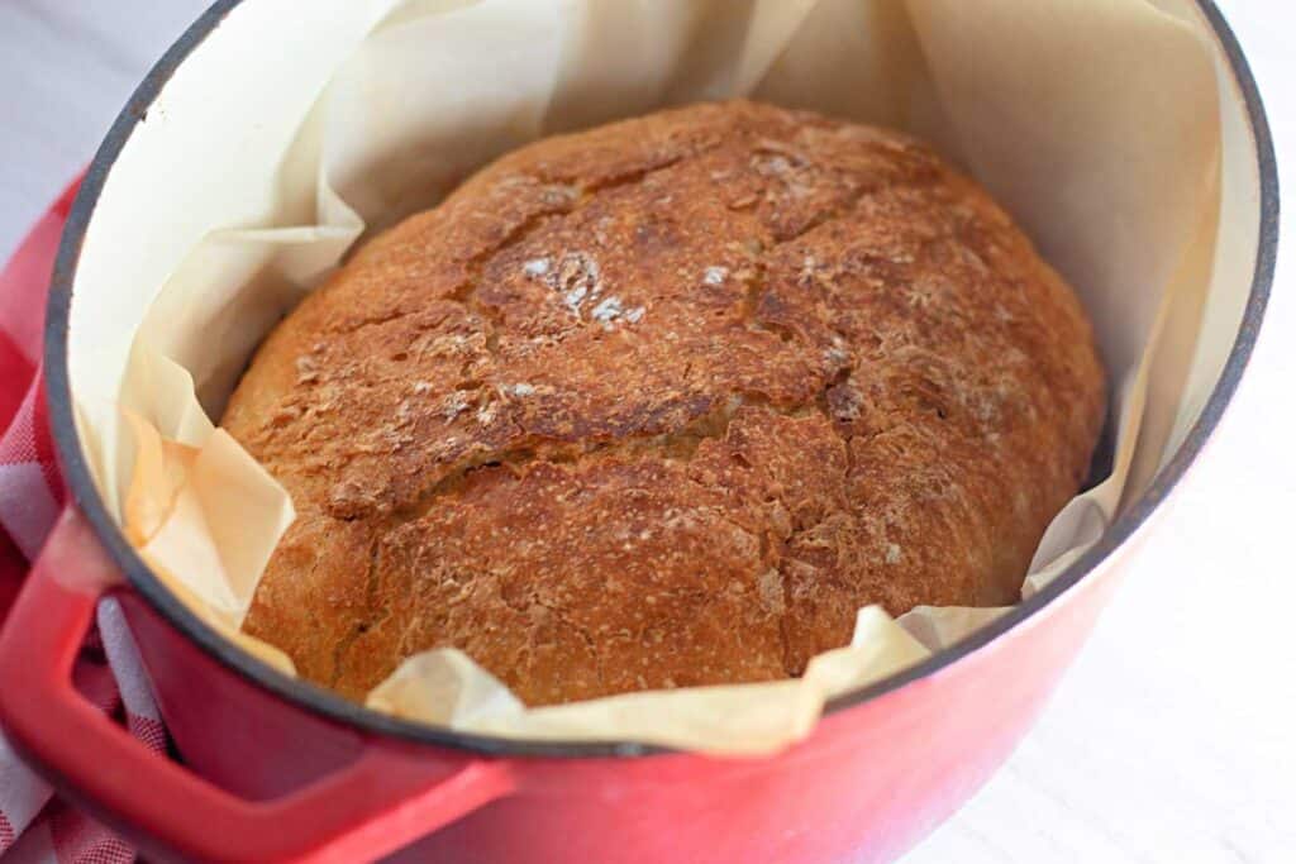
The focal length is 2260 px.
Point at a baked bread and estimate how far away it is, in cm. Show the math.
Position in the image: (663, 413)
Endpoints: (287, 490), (1085, 321)
Apparent size = sqrt((1085 - 287)^2 + (490 - 321)^2) = 816 px
Actual size: about 20.5 cm
Depth = focal length * actual size / apparent size = 2260 * 20.5 / 816 = 56.8 cm
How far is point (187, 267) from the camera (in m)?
0.60
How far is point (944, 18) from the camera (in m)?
0.64
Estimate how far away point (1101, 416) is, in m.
0.61
